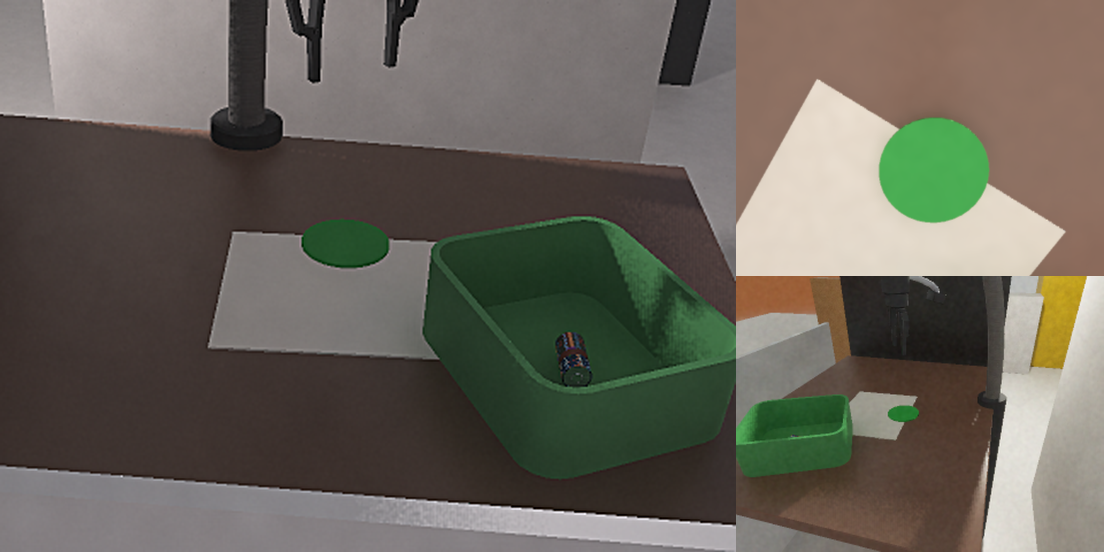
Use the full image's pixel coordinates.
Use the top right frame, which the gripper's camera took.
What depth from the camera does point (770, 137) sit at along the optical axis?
31.0 centimetres

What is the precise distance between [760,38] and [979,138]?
0.191 metres

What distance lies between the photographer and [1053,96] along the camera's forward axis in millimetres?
305

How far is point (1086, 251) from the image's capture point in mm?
339

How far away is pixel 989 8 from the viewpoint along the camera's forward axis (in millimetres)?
289

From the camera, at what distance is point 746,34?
0.291 metres

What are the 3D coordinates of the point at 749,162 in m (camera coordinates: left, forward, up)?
(0.144, 0.315, -0.021)

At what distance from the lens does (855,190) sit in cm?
32.0

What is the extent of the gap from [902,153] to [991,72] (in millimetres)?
97

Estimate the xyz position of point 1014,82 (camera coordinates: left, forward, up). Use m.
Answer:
(-0.076, 0.302, 0.044)

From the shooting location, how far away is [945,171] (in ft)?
1.026

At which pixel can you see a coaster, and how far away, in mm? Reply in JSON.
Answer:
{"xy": [933, 170], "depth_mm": 312}

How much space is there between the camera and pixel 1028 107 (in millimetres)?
307
